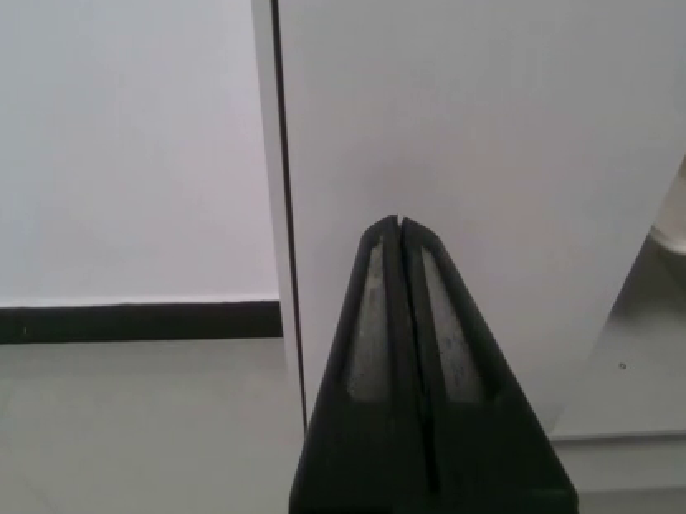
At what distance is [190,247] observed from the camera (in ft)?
2.40

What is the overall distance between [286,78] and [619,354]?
0.55m

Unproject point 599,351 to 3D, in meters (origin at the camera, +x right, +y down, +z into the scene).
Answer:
(0.308, 0.113, 0.643)

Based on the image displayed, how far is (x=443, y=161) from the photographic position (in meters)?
0.32

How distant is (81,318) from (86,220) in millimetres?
174

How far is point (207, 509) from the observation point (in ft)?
2.14

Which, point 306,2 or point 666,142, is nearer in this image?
point 306,2

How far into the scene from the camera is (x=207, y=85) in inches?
22.94

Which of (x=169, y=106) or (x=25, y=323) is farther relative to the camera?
(x=25, y=323)

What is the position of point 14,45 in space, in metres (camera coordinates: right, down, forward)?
(-0.330, -0.213, 0.551)

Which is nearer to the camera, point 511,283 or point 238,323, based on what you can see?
point 511,283

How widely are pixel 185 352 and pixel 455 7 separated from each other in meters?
0.68

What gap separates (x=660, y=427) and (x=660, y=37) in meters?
0.45

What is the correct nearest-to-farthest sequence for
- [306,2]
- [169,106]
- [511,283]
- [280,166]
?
[306,2] → [280,166] → [511,283] → [169,106]

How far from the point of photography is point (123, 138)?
622mm

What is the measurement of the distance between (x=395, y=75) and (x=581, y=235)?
18.0 cm

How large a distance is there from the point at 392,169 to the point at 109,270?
0.56 meters

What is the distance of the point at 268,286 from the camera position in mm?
781

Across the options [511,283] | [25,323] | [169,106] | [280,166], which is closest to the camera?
[280,166]

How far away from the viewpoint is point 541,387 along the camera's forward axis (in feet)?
1.61

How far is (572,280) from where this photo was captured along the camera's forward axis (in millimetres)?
399

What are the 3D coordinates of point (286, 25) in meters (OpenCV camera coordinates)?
(-0.027, -0.112, 0.263)

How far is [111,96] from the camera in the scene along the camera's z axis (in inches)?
23.17
